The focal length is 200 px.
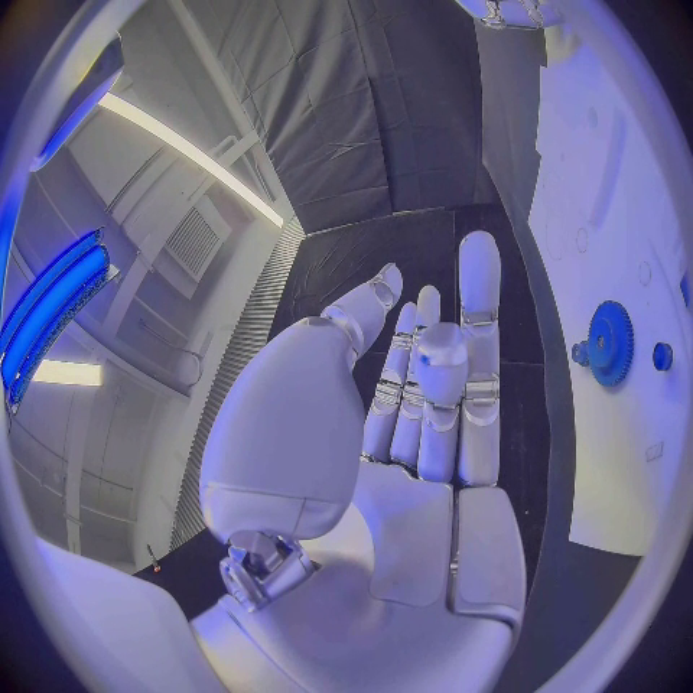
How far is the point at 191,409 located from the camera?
127.0 cm

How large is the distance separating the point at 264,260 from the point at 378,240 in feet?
3.90

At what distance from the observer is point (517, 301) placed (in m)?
0.67

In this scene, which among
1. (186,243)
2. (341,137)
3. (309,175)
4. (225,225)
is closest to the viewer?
(341,137)

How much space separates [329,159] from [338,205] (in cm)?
28.8

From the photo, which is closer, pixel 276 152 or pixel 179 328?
pixel 276 152

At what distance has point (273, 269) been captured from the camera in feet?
5.06

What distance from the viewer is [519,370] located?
0.60m

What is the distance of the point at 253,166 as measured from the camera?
79.08 inches

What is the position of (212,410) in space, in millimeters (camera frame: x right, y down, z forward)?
(-952, 348, 1149)

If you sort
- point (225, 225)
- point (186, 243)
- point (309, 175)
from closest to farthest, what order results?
point (309, 175) → point (186, 243) → point (225, 225)

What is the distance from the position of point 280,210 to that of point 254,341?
1.54 meters

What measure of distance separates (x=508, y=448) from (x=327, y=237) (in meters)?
1.48

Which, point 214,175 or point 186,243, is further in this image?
point 186,243

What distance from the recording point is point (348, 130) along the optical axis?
0.85 meters

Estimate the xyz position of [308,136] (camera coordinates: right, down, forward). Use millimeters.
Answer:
(-254, -1042, 925)

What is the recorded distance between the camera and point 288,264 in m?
1.46

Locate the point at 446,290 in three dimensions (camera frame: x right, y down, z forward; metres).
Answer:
(0.444, -0.210, 0.820)

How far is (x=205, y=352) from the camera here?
4.740 feet

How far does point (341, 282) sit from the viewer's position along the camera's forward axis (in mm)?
1112

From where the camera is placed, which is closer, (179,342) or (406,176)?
(406,176)

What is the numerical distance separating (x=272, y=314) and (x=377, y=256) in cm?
75.3

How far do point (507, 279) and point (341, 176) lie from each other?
3.559ft
